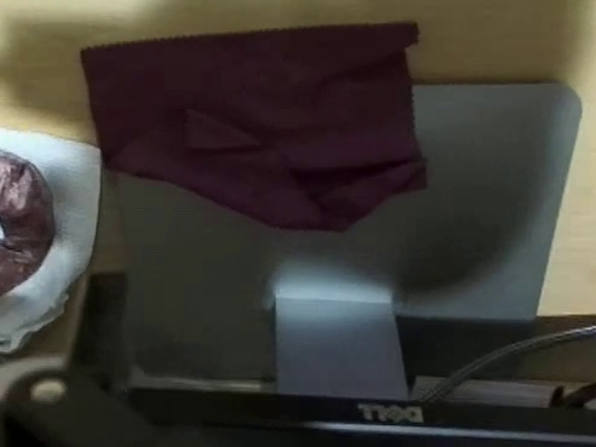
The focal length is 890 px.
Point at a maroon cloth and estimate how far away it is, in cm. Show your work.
Position in the image: (258, 116)
Edges: (100, 143), (412, 123)
Apparent size = √((412 − 100)² + (143 − 123)²) = 313 px
Actual size ≈ 16.5 cm
Distance from the camera = focal length × actual size / apparent size = 890 × 16.5 / 313 = 46.9 cm
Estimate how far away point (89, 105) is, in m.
0.472
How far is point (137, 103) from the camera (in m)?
0.466
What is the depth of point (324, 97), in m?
0.457
